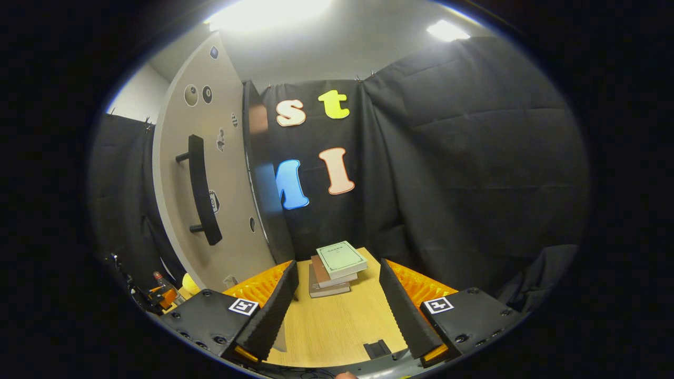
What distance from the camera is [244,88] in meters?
0.395

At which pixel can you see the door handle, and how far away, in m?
(202, 195), 0.148 m

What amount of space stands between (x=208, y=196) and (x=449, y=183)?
80.6 cm

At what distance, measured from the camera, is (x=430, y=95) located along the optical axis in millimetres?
584

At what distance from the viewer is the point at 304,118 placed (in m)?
0.949

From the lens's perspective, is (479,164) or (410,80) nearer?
(479,164)

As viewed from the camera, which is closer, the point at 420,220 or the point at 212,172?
the point at 212,172

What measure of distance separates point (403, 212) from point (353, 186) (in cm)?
34.1

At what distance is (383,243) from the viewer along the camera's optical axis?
1001 mm

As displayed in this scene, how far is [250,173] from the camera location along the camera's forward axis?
0.427 meters

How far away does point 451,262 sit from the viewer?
25.60 inches

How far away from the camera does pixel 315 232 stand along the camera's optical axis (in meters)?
0.959

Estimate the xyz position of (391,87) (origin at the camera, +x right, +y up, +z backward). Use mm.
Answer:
(316, 711, -776)

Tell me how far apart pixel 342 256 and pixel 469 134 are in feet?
2.645

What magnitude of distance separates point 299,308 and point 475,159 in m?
0.975

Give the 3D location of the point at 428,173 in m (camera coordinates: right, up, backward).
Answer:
(0.432, 0.106, -0.716)

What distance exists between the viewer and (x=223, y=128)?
27.2 centimetres

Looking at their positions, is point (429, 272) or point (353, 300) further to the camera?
point (429, 272)
